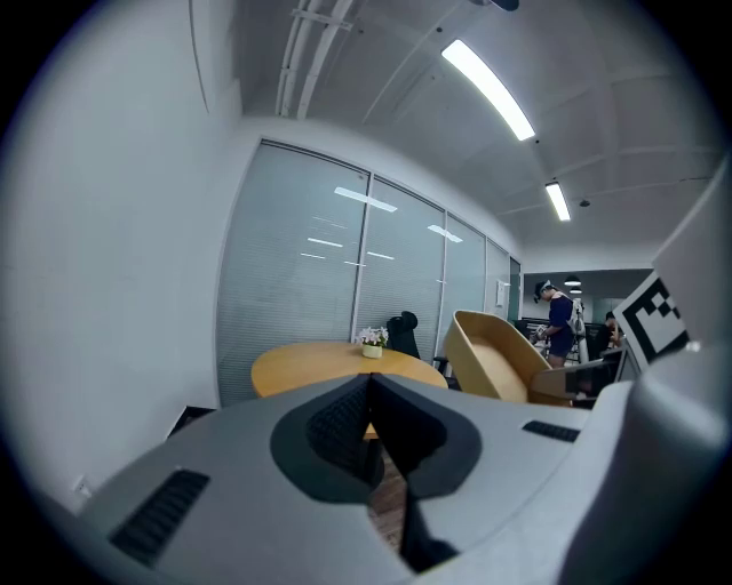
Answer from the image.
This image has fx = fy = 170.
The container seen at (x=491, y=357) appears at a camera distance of 20.3 cm.
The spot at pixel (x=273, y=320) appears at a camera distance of 115.0 cm.
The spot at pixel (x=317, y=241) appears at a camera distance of 127.4 cm.
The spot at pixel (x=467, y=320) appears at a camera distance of 22.0 cm.
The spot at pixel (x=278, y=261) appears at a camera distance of 115.2 cm.
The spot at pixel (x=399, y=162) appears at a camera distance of 159.4 cm.
